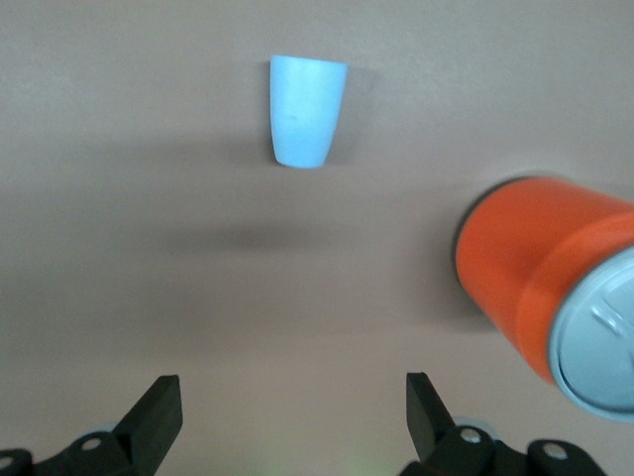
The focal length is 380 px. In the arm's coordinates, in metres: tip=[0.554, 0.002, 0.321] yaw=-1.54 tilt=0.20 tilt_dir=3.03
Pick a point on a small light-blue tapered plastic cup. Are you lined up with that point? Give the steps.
Small light-blue tapered plastic cup: at (307, 86)
Going straight down, the gripper lands at: (314, 206)
Gap right in the picture: about -0.002 m
Gap up in the picture: about 0.131 m
Picture right, in the arm's axes = (cos(yaw), sin(yaw)) = (cos(-1.54), sin(-1.54)) = (0.031, -1.000)
Picture up, in the arm's axes = (-sin(yaw), cos(yaw)) = (1.000, 0.031)
Move = gap right * picture right + gap up * picture up = -0.002 * (0.031, -1.000) + 0.131 * (1.000, 0.031) = (0.131, 0.006) m
New position = tip + move = (0.554, 0.002) + (0.131, 0.006) = (0.685, 0.008) m
Length of the move = sqrt(0.131^2 + 0.006^2) = 0.131 m
Lined up (within 0.02 m)? 0.131 >= 0.02, so no
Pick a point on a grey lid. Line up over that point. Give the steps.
Grey lid: at (590, 344)
Going straight down, the gripper lands at: (314, 206)
Gap right in the picture: about 0.223 m
Gap up in the picture: about -0.069 m
Picture right, in the arm's axes = (cos(yaw), sin(yaw)) = (cos(-1.54), sin(-1.54)) = (0.031, -1.000)
Picture up, in the arm's axes = (-sin(yaw), cos(yaw)) = (1.000, 0.031)
Move = gap right * picture right + gap up * picture up = 0.223 * (0.031, -1.000) + (-0.069) * (1.000, 0.031) = (-0.062, -0.225) m
New position = tip + move = (0.554, 0.002) + (-0.062, -0.225) = (0.492, -0.223) m
Length of the move = sqrt((-0.062)^2 + (-0.225)^2) = 0.233 m
Lined up before the move (within 0.02 m)? 0.233 >= 0.02, so no
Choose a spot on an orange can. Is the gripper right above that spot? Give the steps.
Orange can: at (545, 243)
Going straight down, the gripper lands at: (314, 206)
Gap right in the picture: about 0.205 m
Gap up in the picture: about -0.002 m
Picture right, in the arm's axes = (cos(yaw), sin(yaw)) = (cos(-1.54), sin(-1.54)) = (0.031, -1.000)
Picture up, in the arm's axes = (-sin(yaw), cos(yaw)) = (1.000, 0.031)
Move = gap right * picture right + gap up * picture up = 0.205 * (0.031, -1.000) + (-0.002) * (1.000, 0.031) = (0.004, -0.205) m
New position = tip + move = (0.554, 0.002) + (0.004, -0.205) = (0.558, -0.203) m
Length of the move = sqrt(0.004^2 + (-0.205)^2) = 0.205 m
Lined up (within 0.02 m)? 0.205 >= 0.02, so no
